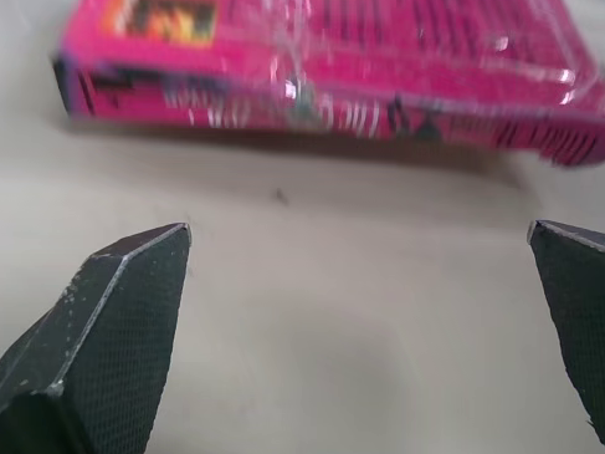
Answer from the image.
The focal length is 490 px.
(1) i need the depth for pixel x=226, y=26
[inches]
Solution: Roughly 7 in.
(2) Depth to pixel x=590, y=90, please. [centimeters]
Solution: Roughly 18 cm.
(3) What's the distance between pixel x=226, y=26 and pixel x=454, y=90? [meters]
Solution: Roughly 0.09 m.
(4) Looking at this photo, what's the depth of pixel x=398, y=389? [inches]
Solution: Roughly 5 in.
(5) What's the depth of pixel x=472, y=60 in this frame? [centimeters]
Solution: Roughly 19 cm.
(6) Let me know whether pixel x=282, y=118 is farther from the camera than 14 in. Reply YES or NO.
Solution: NO.
